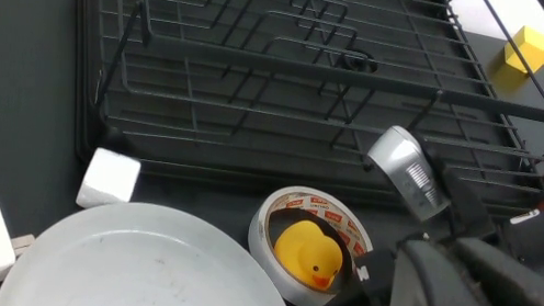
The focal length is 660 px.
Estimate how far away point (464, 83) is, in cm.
71.5
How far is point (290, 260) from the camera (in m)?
0.47
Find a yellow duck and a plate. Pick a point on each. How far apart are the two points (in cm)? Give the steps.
Yellow duck: at (308, 255), depth ~ 47.1 cm
Plate: at (128, 289), depth ~ 42.9 cm
Gap in the image plane ~ 12.4 cm
Depth gap = 47.1 - 42.9 = 4.2 cm
Total distance = sqrt(gap in the image plane**2 + depth gap**2) = sqrt(12.4**2 + 4.2**2) = 13.1 cm
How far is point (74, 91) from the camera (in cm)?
53.8
